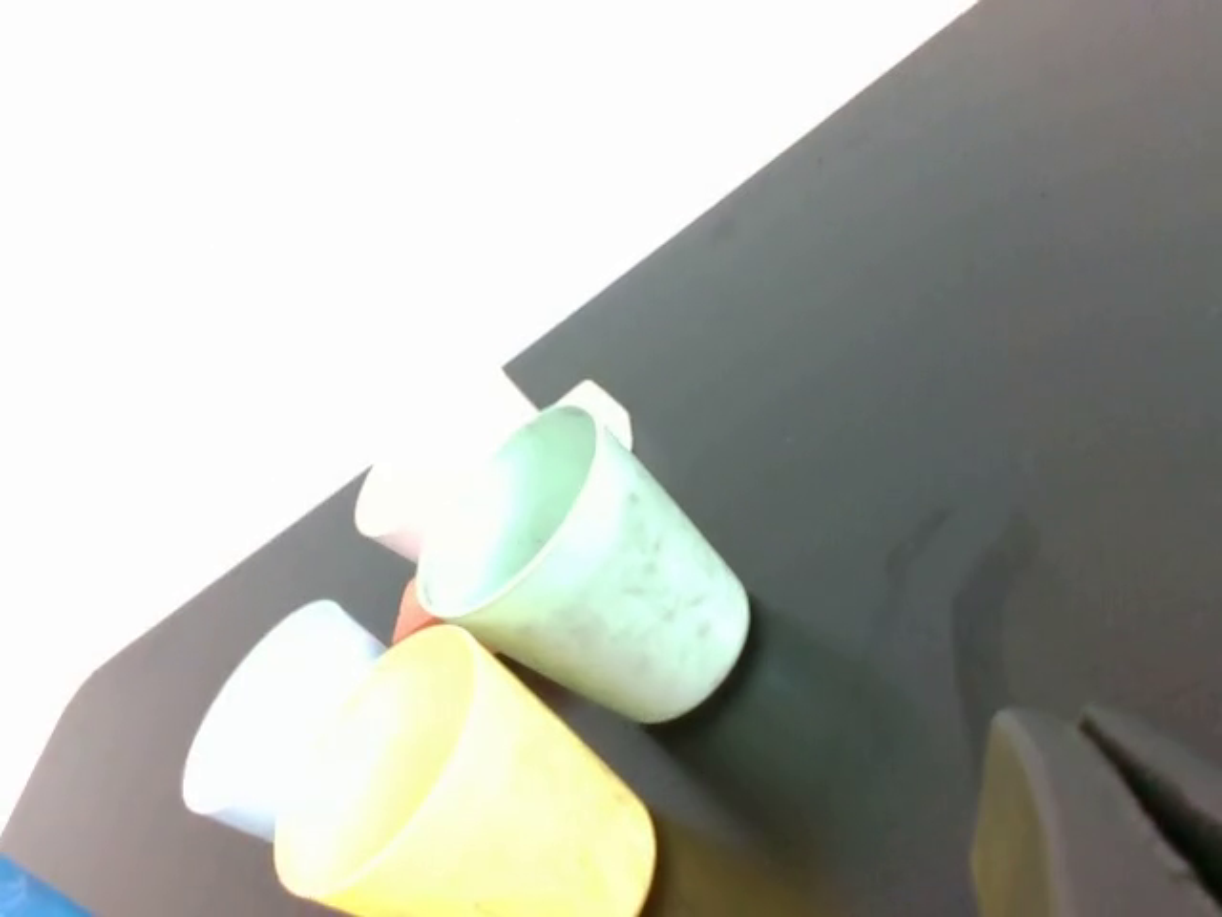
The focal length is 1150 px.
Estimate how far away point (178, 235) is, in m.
0.637
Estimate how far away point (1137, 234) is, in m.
0.362
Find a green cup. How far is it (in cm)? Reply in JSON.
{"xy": [594, 566], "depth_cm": 32.2}
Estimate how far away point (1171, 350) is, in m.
0.323
